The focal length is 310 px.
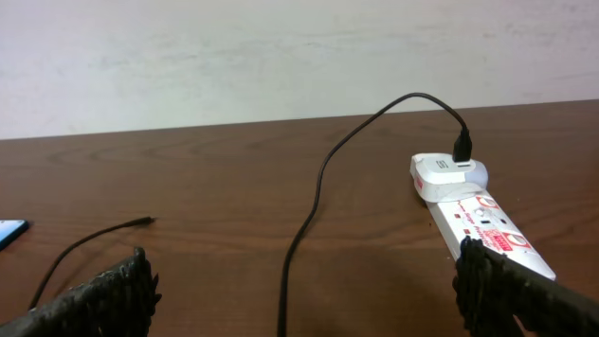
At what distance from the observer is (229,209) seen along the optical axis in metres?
0.394

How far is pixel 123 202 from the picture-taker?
0.429m

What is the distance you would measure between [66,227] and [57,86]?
369mm

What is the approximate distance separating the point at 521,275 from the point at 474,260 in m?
0.016

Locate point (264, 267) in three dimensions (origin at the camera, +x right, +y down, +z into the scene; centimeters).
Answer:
(-3.5, 9.9, 30.8)

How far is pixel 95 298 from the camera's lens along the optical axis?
0.233 ft

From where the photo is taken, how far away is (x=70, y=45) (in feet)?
1.853

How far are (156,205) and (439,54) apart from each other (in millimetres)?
526

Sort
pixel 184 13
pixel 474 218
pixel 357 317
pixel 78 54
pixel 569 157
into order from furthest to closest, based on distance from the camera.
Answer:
pixel 78 54, pixel 184 13, pixel 569 157, pixel 474 218, pixel 357 317

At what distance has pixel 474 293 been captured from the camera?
3.52 inches

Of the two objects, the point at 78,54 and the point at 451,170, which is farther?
the point at 78,54

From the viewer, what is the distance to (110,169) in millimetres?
516

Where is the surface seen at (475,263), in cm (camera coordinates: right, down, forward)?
(5.1, 2.8, 8.9)

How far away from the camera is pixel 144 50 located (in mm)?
563

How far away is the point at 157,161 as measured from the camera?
0.526 m

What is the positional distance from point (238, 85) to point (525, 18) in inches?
20.11

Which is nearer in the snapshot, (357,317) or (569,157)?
(357,317)
